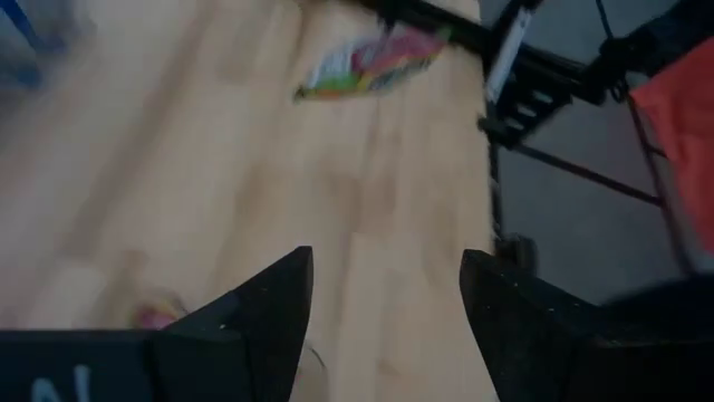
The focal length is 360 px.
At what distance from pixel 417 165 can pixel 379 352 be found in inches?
10.36

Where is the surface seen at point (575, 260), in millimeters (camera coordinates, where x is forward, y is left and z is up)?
(1800, -1083, -282)

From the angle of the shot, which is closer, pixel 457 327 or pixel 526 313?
pixel 526 313

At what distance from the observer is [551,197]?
6.420 ft

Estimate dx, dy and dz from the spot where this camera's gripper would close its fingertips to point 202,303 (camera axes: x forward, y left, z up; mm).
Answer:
(246, 166, -78)

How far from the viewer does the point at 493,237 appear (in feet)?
1.686

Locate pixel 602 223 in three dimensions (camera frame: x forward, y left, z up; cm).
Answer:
(200.1, -136.1, -10.8)

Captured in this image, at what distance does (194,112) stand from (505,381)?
463 millimetres

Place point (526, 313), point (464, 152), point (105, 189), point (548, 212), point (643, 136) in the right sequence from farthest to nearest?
point (643, 136), point (548, 212), point (464, 152), point (105, 189), point (526, 313)

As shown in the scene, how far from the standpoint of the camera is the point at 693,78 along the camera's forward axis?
103.21 inches

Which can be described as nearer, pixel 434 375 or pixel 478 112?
pixel 434 375

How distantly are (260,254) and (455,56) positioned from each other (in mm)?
526

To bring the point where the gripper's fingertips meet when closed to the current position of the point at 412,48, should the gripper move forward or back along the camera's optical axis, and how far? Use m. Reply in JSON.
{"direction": "forward", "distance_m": 0.255}

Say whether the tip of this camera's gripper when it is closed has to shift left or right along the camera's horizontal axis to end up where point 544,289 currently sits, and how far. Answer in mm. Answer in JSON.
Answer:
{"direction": "right", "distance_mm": 29}

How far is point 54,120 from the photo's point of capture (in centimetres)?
38.5

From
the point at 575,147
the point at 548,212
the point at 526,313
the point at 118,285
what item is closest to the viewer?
the point at 526,313

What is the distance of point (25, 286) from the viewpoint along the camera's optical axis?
315 millimetres

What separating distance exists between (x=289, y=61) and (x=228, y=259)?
31.3 centimetres

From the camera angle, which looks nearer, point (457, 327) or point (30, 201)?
point (30, 201)

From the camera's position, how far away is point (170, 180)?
0.399m

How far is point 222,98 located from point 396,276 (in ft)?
1.043

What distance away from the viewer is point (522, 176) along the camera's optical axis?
1.951m

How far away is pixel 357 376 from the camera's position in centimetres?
37.3

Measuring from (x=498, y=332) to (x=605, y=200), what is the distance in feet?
8.110

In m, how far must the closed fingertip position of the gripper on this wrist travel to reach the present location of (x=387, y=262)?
0.338

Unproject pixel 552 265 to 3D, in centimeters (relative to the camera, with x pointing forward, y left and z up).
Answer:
(173.6, -93.5, -29.3)

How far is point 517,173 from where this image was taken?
1.946 metres
